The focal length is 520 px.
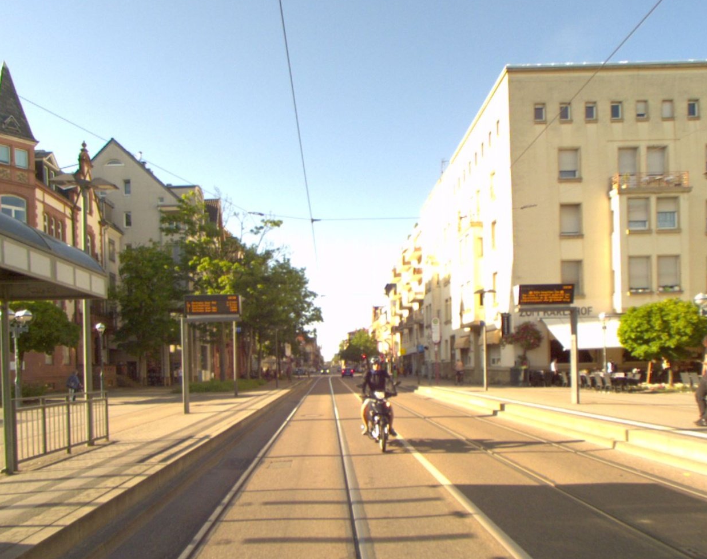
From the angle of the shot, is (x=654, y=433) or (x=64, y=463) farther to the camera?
(x=654, y=433)

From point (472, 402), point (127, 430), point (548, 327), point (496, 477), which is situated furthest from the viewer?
point (548, 327)

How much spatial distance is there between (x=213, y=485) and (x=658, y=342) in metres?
23.1

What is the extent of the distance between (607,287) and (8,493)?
105 ft

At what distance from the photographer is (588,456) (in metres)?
8.68

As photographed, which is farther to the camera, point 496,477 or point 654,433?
point 654,433

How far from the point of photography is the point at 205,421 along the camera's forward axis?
515 inches

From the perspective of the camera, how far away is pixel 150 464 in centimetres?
706

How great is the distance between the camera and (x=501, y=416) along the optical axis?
14.4 metres

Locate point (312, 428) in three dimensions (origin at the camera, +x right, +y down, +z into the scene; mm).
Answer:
(-1123, 4002, 13547)

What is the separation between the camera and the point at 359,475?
7.56 m

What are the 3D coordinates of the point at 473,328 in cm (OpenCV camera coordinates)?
(888, 379, 3925)

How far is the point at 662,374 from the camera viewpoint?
2703 centimetres

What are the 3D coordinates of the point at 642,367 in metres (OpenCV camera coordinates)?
(16.72, 5.23, 30.65)

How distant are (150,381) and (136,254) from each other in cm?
1234

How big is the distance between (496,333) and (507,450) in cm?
2453

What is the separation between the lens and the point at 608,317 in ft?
100

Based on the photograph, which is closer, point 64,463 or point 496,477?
point 496,477

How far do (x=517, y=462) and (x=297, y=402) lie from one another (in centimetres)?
1582

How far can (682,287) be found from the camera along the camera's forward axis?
30670 mm

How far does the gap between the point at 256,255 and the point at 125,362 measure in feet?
65.8

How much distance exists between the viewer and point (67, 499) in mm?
5167

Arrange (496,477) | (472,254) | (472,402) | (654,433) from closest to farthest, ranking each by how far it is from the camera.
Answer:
(496,477), (654,433), (472,402), (472,254)
